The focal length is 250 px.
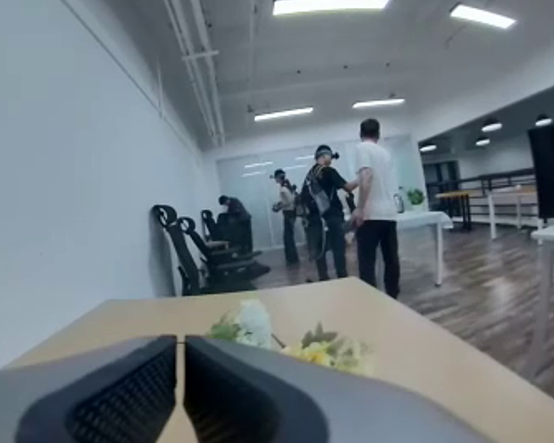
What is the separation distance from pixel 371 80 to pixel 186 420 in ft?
20.19

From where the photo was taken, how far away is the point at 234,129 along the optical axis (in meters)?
4.84

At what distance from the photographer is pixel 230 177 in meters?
4.81

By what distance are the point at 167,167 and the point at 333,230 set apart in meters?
1.85

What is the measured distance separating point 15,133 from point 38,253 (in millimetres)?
394

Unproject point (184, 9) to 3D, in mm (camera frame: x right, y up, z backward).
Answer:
(-615, 1775, -1587)

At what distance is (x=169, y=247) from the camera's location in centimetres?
195.5

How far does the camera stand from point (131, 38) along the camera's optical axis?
5.089ft

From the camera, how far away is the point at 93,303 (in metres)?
0.78

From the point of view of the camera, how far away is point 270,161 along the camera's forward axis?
16.265 feet

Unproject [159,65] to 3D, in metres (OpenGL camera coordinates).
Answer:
(-1.221, 1.831, -2.350)

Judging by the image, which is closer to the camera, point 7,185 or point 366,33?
point 7,185

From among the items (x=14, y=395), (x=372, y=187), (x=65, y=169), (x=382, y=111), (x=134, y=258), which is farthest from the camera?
(x=382, y=111)

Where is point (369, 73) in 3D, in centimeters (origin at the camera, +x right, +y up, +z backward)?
(208.3, 295.3, -494.3)

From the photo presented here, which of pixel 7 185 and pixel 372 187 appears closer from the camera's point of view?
pixel 7 185

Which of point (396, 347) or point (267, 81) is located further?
point (267, 81)

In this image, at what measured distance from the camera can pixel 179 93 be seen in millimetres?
3237

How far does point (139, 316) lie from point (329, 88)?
18.743 ft

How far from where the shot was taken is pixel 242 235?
132.33 inches

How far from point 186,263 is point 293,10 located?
2461 millimetres

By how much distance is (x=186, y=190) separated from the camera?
2.98m

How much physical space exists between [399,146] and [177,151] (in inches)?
190.95

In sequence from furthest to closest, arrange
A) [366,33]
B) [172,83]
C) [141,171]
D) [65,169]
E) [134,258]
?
[366,33], [172,83], [141,171], [134,258], [65,169]
